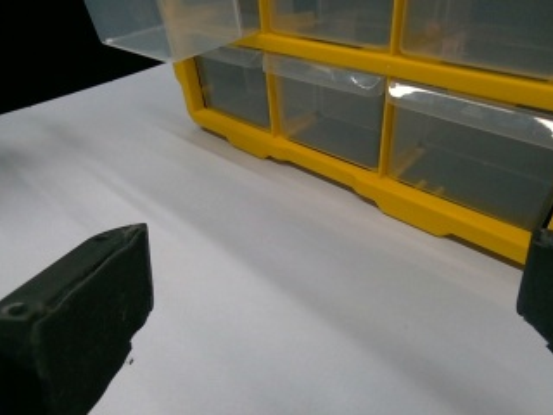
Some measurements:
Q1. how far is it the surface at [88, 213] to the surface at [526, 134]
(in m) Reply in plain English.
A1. Somewhere around 0.338 m.

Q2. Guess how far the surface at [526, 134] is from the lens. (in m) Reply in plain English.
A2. Roughly 0.199 m from the viewpoint.

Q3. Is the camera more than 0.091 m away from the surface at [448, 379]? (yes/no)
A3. Yes

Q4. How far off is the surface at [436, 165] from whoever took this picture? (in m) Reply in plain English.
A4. Roughly 0.266 m from the viewpoint.

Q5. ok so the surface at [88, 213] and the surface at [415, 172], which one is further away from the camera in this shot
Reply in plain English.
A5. The surface at [88, 213], I'd say.

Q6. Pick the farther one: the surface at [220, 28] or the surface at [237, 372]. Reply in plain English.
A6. The surface at [220, 28], I'd say.

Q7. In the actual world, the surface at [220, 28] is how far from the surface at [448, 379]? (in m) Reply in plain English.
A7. It comes to 0.281 m.

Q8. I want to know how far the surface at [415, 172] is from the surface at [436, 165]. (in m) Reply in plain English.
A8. It's about 0.018 m.

